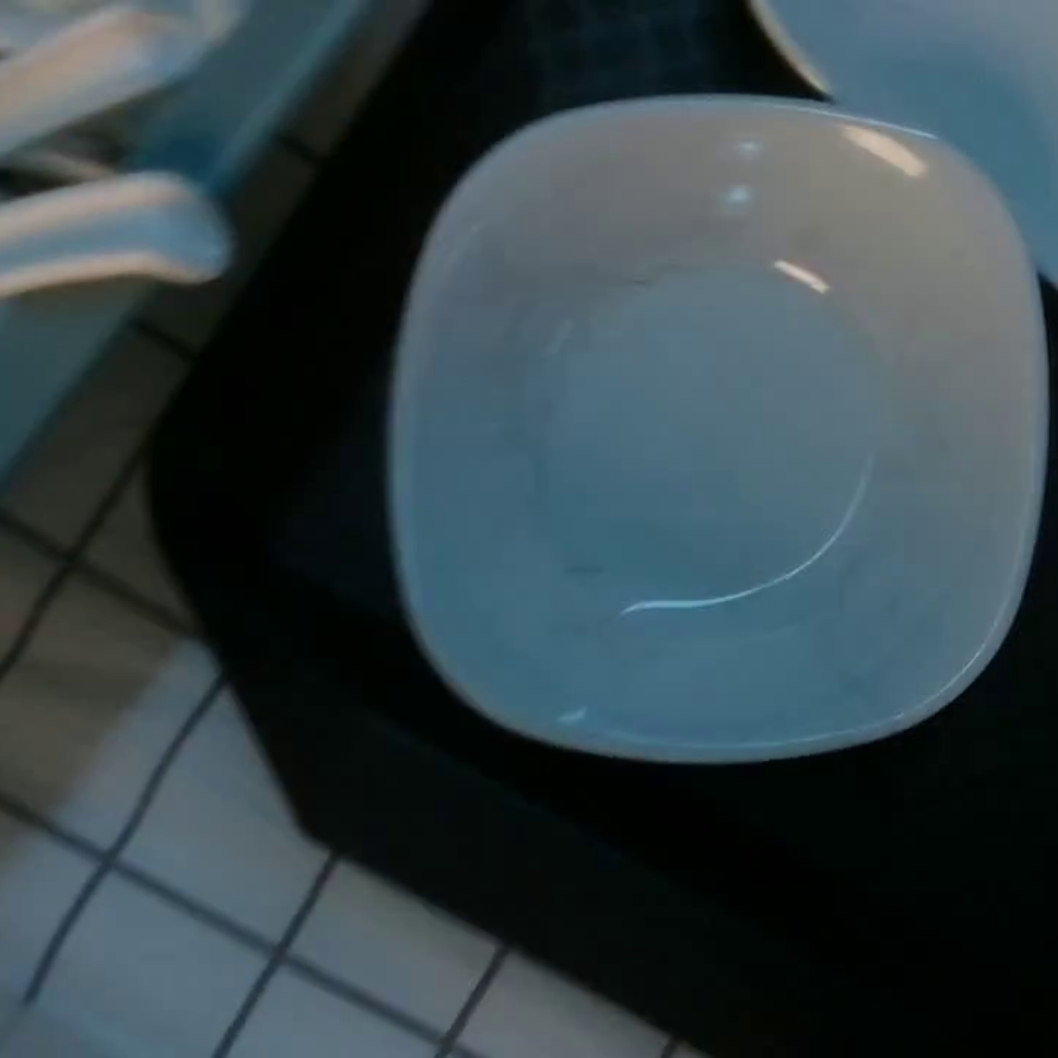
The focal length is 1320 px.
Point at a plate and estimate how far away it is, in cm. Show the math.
Pixel: (714, 457)
Edge pixels: (705, 761), (730, 98)
Span in pixels = √((730 - 705)² + (761 - 98)²) = 663 px
True span ≈ 12.9 cm
Distance from the camera = focal length × true span / span in pixels = 1320 × 12.9 / 663 = 25.7 cm
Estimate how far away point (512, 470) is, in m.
0.268
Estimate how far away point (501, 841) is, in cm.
25.1
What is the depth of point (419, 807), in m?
0.253
